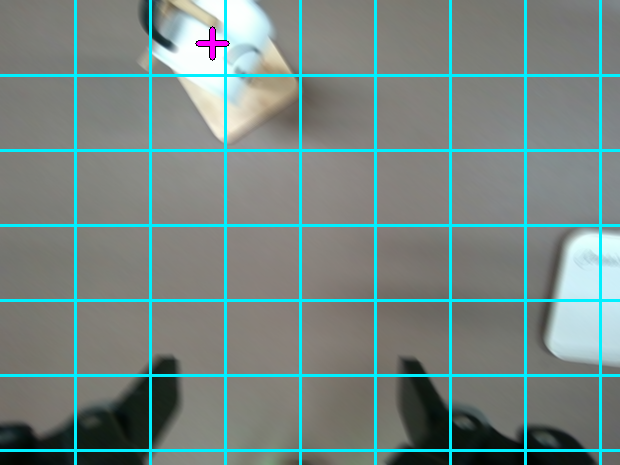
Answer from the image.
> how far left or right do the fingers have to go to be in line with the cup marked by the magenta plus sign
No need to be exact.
Left: 0.08 m.
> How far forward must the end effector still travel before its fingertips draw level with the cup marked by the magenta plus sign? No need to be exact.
Approx. 0.17 m.
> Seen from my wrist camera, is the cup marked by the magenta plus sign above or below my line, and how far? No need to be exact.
Up: 0.21 m.
